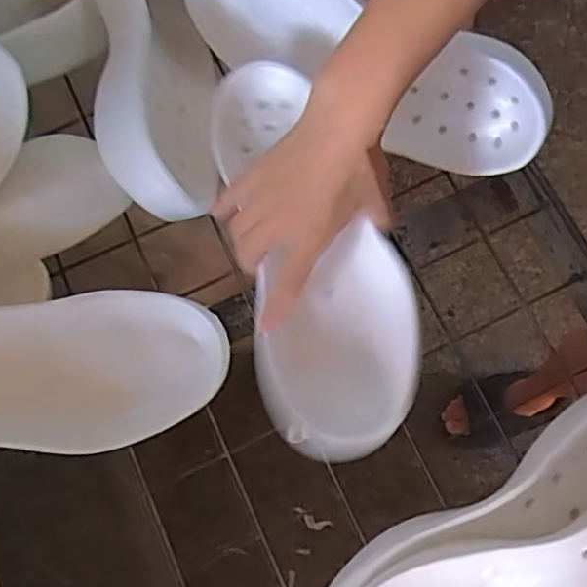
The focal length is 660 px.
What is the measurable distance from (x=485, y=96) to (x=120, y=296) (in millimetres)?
318

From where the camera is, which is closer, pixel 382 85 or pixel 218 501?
pixel 382 85

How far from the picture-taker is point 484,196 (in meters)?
0.551

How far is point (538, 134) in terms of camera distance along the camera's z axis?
0.496m

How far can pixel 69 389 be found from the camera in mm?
502

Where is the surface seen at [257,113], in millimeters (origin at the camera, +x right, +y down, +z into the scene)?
(-24, -142, 546)

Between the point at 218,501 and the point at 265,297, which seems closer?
the point at 265,297

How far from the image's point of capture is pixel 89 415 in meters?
0.500

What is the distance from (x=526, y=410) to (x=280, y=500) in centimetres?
48.0

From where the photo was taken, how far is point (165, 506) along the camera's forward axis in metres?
1.188

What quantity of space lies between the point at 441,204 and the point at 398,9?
0.216m

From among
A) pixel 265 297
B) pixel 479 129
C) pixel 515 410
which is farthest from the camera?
pixel 515 410

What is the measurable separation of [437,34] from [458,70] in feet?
0.476

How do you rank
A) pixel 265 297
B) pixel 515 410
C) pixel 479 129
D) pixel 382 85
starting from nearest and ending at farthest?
pixel 382 85 < pixel 265 297 < pixel 479 129 < pixel 515 410

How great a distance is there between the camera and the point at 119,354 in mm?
512

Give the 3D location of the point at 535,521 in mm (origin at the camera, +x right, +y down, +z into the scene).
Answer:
(152, 142, 387)

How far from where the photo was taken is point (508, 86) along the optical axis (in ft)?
1.630

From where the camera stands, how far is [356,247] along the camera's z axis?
0.479 m

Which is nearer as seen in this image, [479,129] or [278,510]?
[479,129]

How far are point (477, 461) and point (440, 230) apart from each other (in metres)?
0.789

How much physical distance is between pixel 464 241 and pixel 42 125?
1.285 feet

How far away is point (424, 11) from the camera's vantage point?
1.203ft

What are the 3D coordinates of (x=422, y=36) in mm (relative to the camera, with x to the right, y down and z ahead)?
(75, -143, 374)
